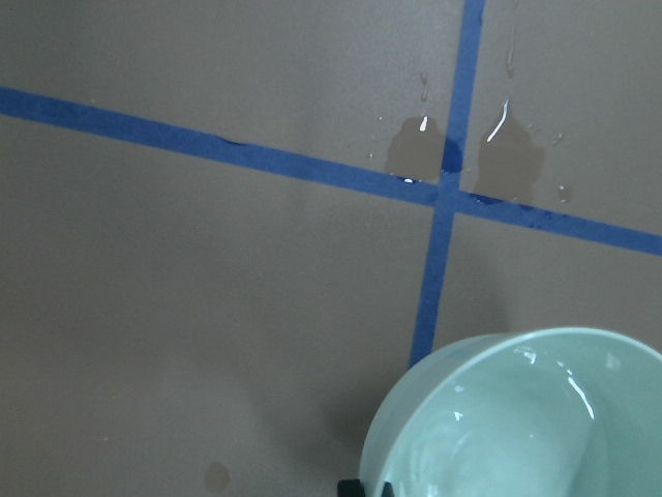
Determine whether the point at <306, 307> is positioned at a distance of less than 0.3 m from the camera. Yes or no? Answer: Yes.
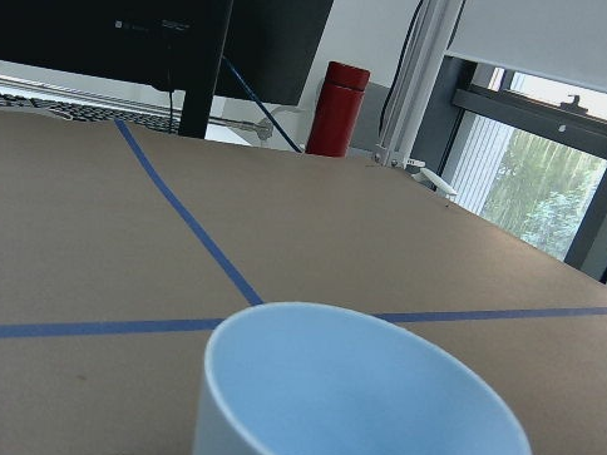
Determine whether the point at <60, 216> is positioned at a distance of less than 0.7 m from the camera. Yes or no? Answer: Yes.
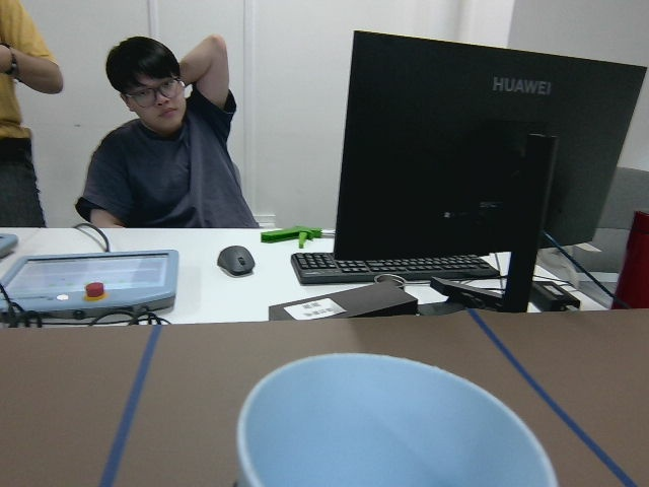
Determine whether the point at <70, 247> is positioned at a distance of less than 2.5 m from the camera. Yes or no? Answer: Yes.
